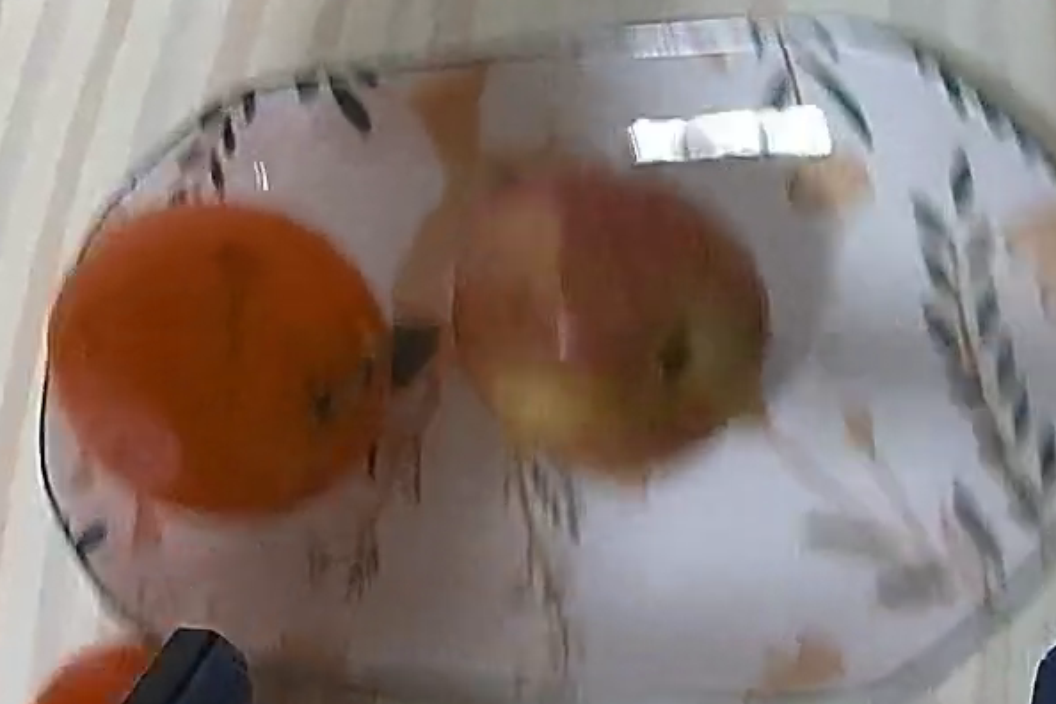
With the apple as the reference, is the orange @ 221,358 to its left or right in the image?
left
Does the apple come in wider than 11 cm?
no
